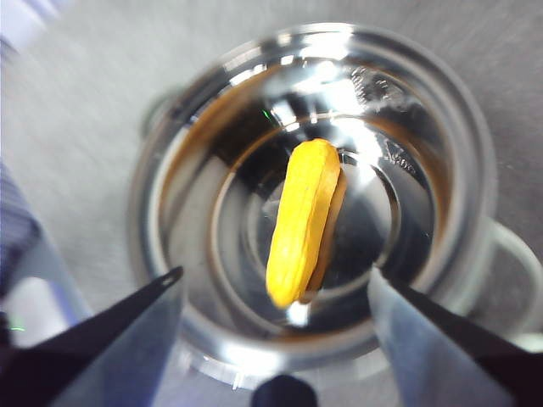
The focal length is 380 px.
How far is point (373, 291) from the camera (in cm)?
11.5
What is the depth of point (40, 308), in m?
0.465
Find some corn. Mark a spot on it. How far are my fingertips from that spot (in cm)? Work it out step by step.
Where the fingertips would meet: pixel (277, 276), depth: about 13.4 cm
Corn: pixel (314, 167), depth: about 29.6 cm
Ahead = object depth - fingertip depth = 29.6 - 13.4 = 16.2 cm
Right of the fingertips: about 2.8 cm
Down from the fingertips: about -5.3 cm
Straight-line distance = sqrt(ahead^2 + right^2 + down^2) = sqrt(16.2^2 + 2.8^2 + (-5.3)^2) = 17.3 cm
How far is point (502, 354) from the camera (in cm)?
7.2
